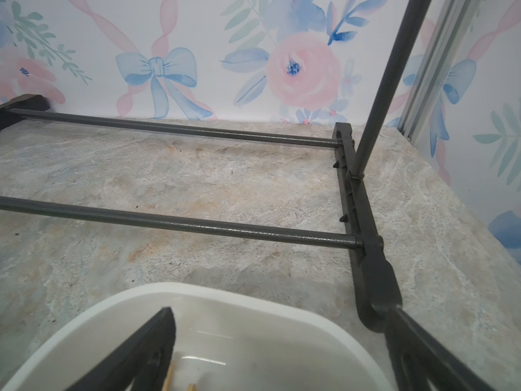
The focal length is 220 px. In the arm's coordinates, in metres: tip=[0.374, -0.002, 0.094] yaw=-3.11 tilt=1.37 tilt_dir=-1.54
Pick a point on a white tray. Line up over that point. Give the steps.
White tray: pixel (196, 293)
Going straight down, the gripper lands at: (284, 353)
Offset right in the image ~ -0.048 m
Offset up in the image ~ 0.020 m
Image right, in the arm's axes = (cos(yaw), sin(yaw)) = (cos(-3.11), sin(-3.11)) = (-1.000, -0.032)
Image up, in the arm's axes = (-sin(yaw), cos(yaw)) = (0.032, -1.000)
Move = offset right * image right + offset up * image up = -0.048 * (-1.000, -0.032) + 0.020 * (0.032, -1.000) = (0.049, -0.018) m
New position = tip + move = (0.374, -0.002) + (0.049, -0.018) = (0.423, -0.020) m
Distance to move = sqrt(0.049**2 + (-0.018)**2) = 0.052 m
Lined up already (within 0.02 m)? 0.052 >= 0.02, so no
